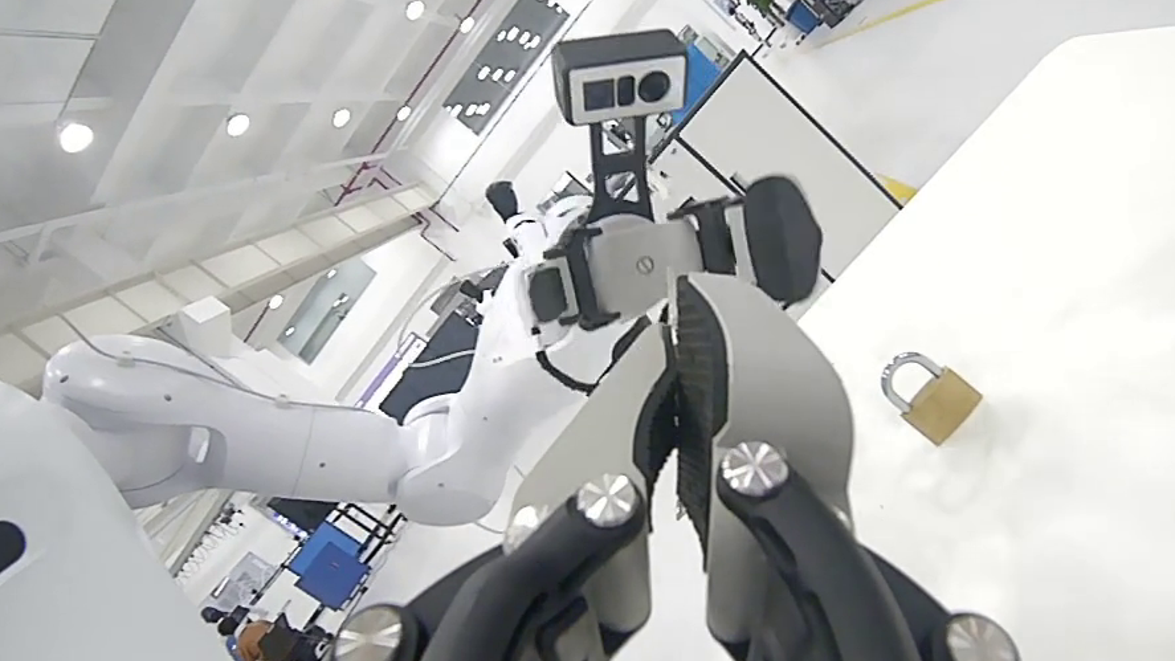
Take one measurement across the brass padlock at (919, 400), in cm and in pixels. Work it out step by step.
Physical size ≈ 4.2 cm
Endpoints: (904, 419), (947, 368)
Size in the image = √((947 − 904)² + (419 − 368)²) = 67 px
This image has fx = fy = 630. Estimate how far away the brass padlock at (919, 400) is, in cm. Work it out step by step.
Depth = focal length × physical size ÷ size in the image = 630 × 4.2 ÷ 67 = 39.5 cm
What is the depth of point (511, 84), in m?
6.065
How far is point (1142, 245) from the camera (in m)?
0.375
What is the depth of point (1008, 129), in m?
0.615
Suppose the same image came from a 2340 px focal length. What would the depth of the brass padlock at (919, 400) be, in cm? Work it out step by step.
Depth = focal length × physical size ÷ size in the image = 2340 × 4.2 ÷ 67 = 146.7 cm
